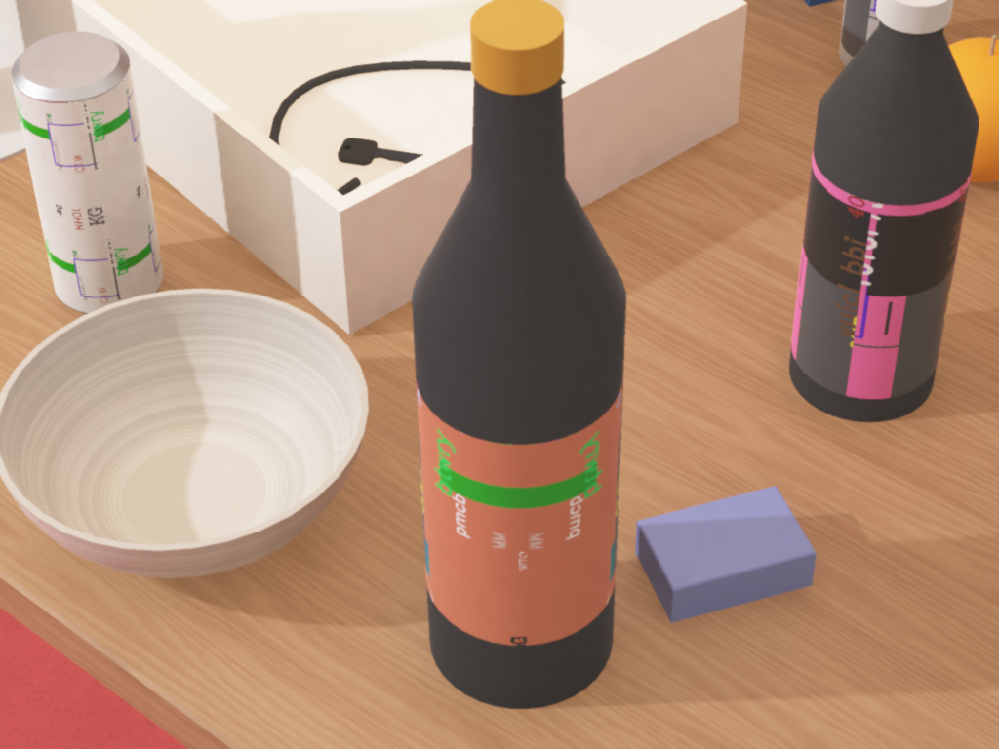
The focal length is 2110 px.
Give the depth of the block at (724, 553) relative to the camera. [centimeters] Leave out the unit.
=> 87.8
Between the bowl at (182, 430) and the bottle at (519, 392), which is at greater depth?
=> bowl
whats closer to the camera the surface at (790, 522) or the surface at (297, 73)
=> surface at (790, 522)
